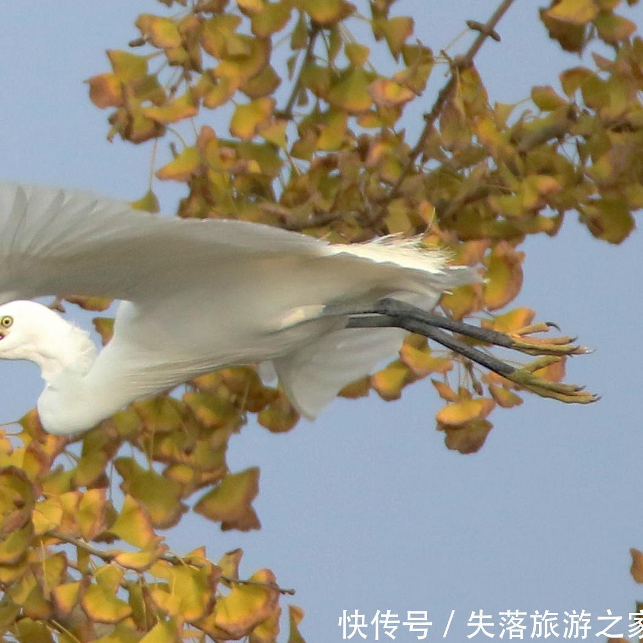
Tell me the distance from the viewpoint to the tree branch at (167,557). Answer: 5.7 feet.
